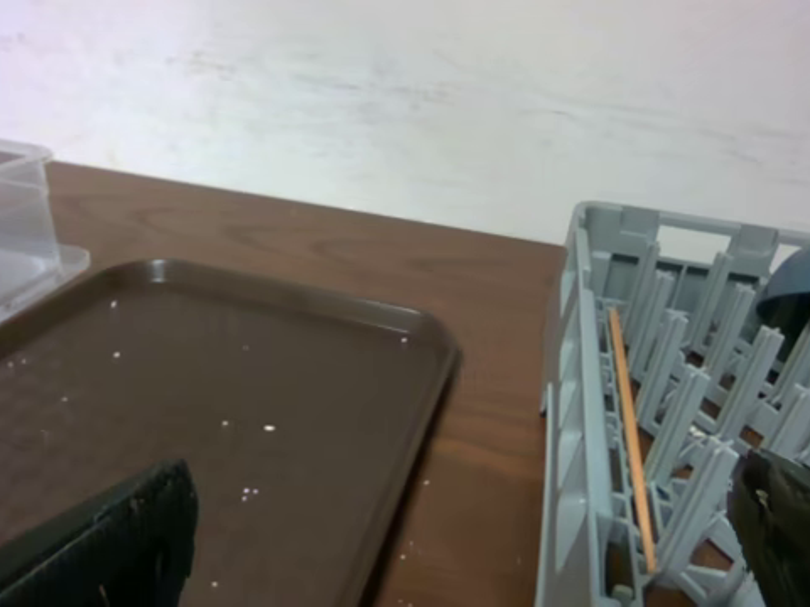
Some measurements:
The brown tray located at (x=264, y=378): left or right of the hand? Left
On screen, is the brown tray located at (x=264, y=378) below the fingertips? No
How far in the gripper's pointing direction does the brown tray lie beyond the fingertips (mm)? About 241 mm
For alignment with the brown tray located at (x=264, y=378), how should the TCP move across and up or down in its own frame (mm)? 131 mm left, 130 mm down
